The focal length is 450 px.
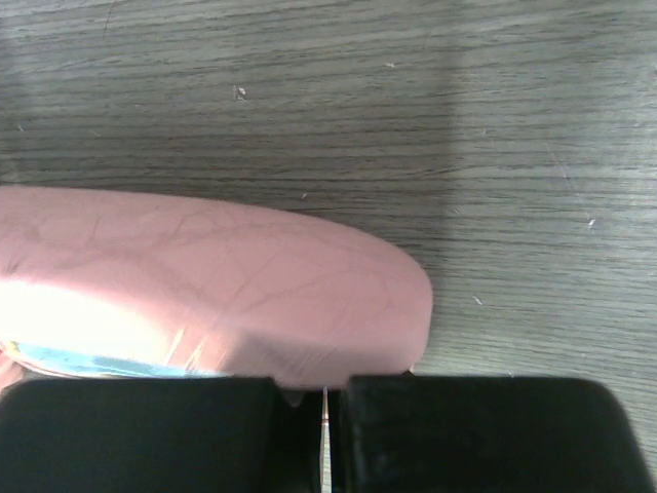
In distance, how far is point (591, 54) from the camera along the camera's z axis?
0.10 meters

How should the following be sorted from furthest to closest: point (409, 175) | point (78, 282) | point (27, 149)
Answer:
point (27, 149)
point (409, 175)
point (78, 282)

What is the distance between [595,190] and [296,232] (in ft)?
0.25

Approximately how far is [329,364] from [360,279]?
0.061 ft

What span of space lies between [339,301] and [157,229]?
39 millimetres

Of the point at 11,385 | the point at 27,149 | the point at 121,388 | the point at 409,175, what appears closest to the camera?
the point at 121,388

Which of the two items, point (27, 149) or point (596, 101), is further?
point (27, 149)

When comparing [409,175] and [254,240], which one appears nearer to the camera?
[254,240]

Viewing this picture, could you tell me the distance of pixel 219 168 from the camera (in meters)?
0.14

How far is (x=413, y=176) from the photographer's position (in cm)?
12.4

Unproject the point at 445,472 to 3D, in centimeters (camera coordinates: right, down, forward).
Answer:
(0.8, 1.5, 2.9)

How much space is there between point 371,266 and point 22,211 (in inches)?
2.90

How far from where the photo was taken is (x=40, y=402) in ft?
0.11

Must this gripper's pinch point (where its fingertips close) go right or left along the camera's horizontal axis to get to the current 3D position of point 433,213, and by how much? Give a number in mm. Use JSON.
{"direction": "right", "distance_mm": 31}

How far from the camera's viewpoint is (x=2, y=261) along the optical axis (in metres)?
0.08

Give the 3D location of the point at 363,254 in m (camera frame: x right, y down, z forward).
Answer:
(0.008, 0.002, 0.097)

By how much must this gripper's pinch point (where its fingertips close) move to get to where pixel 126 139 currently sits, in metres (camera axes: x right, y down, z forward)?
(-0.068, -0.057, 0.003)

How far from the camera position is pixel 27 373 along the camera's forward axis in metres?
0.22

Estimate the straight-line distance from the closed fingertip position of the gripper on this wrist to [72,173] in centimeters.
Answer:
10.8

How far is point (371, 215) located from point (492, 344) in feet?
0.18

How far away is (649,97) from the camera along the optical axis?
9.8 centimetres

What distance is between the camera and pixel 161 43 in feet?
0.44

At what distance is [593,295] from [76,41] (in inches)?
6.88

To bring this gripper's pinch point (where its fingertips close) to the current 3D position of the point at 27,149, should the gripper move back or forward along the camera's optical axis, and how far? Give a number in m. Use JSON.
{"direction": "forward", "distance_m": 0.021}

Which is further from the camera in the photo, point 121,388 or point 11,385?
point 11,385

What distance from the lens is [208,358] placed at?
7.8 cm

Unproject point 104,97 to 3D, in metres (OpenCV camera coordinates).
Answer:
(-0.074, -0.050, 0.148)
